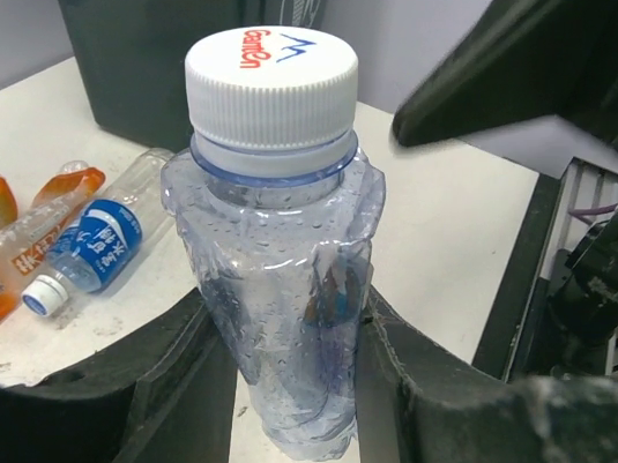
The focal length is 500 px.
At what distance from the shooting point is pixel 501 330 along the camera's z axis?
0.50 meters

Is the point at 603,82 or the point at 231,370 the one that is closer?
the point at 231,370

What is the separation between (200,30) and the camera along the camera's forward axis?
475mm

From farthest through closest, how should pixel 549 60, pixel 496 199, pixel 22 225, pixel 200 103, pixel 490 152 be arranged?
1. pixel 490 152
2. pixel 496 199
3. pixel 22 225
4. pixel 549 60
5. pixel 200 103

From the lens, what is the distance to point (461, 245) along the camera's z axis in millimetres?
583

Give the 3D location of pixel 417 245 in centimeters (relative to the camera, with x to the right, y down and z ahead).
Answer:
(12.5, 1.6, 57.4)

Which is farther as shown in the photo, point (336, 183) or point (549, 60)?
point (549, 60)

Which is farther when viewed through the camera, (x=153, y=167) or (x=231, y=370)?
(x=153, y=167)

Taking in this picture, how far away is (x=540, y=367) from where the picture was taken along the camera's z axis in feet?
1.55

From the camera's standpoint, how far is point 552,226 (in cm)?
62.1

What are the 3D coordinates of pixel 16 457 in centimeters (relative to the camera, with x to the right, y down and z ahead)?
(-2.4, 1.9, 4.1)

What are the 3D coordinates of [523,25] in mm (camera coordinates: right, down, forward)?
(62, -60, 143)

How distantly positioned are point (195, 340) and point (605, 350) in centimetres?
52.0

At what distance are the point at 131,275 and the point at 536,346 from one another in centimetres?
40.6

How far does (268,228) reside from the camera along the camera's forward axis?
92 mm

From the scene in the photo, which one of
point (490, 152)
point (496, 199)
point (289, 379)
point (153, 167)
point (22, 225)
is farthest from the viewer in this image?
point (490, 152)

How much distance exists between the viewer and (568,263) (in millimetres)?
458

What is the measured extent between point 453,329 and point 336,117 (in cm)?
45.2

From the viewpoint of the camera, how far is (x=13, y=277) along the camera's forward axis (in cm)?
44.5

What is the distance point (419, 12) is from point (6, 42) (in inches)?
22.56

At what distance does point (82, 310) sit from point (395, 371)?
1.475 ft

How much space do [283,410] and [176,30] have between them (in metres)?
0.45

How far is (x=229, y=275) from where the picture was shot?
3.68 inches
